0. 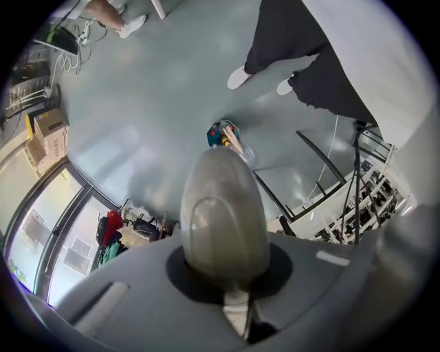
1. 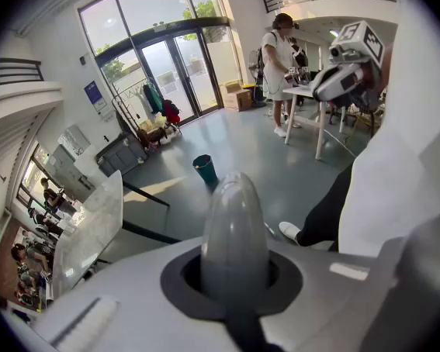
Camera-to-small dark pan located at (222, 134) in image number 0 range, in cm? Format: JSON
{"value_cm": 71.4}
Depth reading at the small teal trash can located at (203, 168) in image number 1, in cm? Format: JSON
{"value_cm": 117.5}
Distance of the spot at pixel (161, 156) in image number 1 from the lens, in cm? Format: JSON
{"value_cm": 216.8}
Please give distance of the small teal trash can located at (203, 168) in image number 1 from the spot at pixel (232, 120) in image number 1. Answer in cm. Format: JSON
{"value_cm": 171.5}
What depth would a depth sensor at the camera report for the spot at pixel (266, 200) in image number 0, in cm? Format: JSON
{"value_cm": 152.0}
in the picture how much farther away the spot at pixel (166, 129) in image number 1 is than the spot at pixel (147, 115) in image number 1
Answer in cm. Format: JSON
{"value_cm": 40.0}
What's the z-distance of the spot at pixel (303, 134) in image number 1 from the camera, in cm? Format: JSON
{"value_cm": 149.8}
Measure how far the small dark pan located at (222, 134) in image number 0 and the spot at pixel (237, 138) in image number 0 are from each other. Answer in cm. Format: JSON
{"value_cm": 12.5}
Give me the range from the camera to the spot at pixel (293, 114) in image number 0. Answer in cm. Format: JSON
{"value_cm": 77.2}
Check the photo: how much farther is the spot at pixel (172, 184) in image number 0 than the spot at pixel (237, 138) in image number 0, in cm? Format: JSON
{"value_cm": 55.8}
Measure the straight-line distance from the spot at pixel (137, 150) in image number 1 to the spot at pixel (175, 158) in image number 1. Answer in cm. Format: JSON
{"value_cm": 102.4}
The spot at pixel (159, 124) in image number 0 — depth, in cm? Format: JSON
{"value_cm": 77.3}
